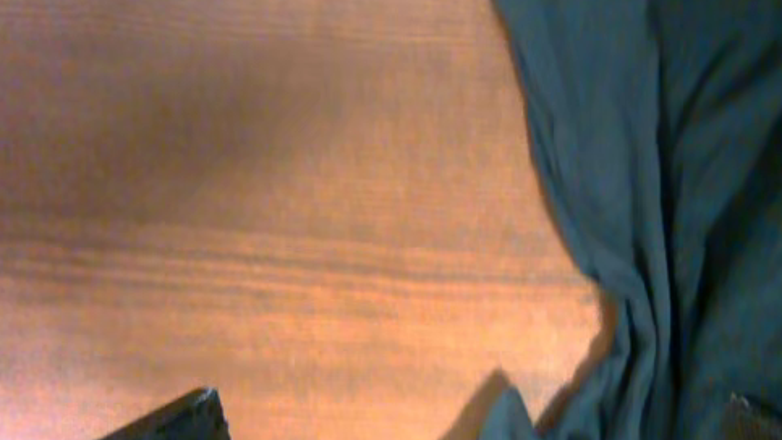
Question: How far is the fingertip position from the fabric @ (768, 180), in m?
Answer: Looks like 0.310 m.

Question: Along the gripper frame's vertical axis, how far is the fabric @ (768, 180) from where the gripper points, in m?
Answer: Move the gripper 0.040 m down.

